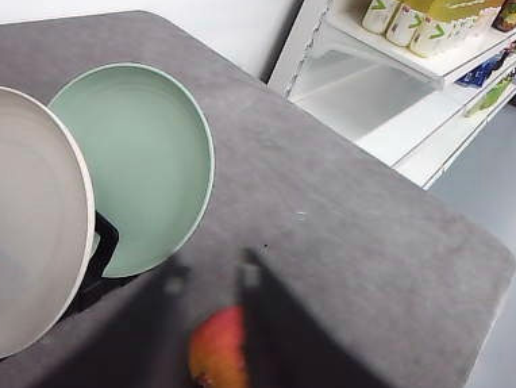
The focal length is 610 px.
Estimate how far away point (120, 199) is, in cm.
59.7
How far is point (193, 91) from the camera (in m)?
0.99
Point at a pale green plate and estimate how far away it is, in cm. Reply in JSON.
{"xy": [138, 126], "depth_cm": 60.6}
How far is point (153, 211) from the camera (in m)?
0.58
